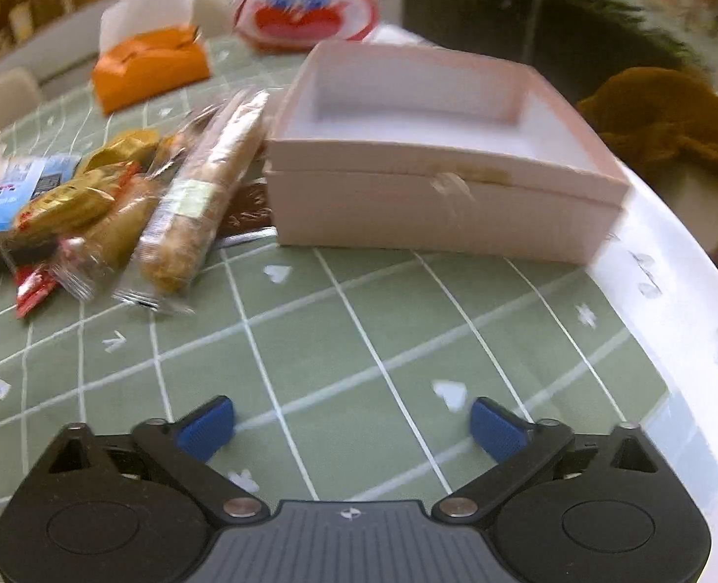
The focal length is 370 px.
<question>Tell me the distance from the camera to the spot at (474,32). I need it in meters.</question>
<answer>Roughly 1.756 m.</answer>
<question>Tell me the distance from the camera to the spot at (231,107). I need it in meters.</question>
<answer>Roughly 0.217 m.</answer>
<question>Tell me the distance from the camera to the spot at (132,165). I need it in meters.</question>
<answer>Roughly 0.203 m.</answer>
